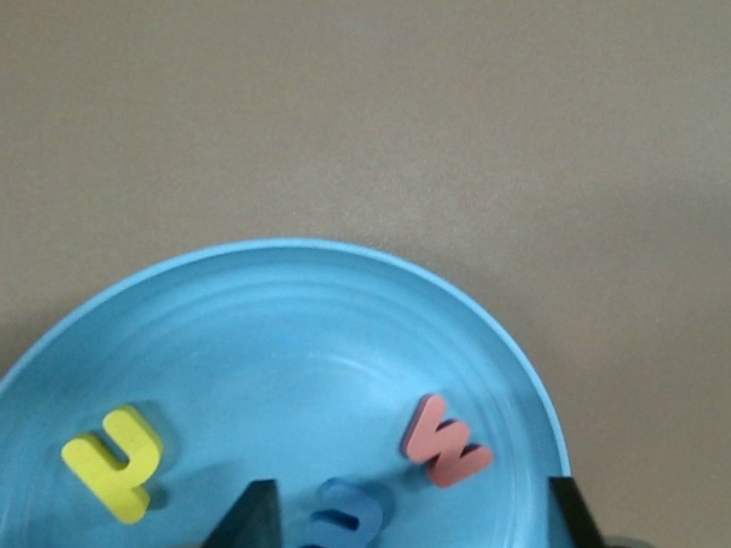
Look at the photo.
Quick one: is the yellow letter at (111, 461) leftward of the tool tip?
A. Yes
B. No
A
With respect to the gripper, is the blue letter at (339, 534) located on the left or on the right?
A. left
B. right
A
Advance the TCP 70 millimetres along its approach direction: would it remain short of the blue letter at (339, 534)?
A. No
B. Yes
A
